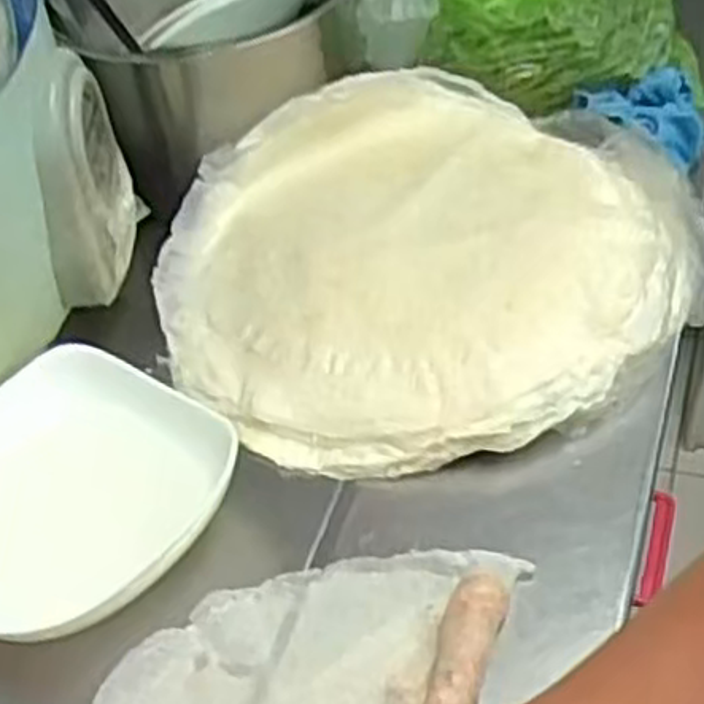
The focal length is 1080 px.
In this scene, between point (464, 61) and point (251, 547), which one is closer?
point (251, 547)

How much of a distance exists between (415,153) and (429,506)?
0.796 feet

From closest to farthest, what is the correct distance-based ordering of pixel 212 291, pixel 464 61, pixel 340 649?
1. pixel 340 649
2. pixel 212 291
3. pixel 464 61

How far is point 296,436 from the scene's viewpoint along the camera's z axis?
1.809ft

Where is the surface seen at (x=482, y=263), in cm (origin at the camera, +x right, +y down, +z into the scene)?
(6.8, -4.4, 56.4)

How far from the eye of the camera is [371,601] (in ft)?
1.57

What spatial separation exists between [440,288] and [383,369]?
0.178ft

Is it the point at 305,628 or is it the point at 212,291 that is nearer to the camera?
the point at 305,628

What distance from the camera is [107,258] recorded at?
605 mm

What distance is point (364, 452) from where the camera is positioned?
533mm

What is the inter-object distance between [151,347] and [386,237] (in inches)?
5.78

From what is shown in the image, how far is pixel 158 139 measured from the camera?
70.1 cm

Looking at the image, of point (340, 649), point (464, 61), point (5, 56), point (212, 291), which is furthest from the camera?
point (464, 61)

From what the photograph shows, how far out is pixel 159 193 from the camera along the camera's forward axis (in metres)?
0.73

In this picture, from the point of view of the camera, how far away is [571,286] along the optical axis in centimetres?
55.2

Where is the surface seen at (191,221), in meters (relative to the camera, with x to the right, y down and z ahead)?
(-0.093, -0.074, 0.666)

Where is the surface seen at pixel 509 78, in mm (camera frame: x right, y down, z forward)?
(99, -166, 700)

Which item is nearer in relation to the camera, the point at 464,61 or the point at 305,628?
the point at 305,628

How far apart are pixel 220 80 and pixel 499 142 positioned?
0.553 feet

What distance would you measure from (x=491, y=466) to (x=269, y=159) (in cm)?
24.3

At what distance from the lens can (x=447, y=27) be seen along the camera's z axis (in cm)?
72.3

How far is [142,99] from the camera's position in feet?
2.20

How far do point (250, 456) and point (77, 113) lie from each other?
0.629 feet
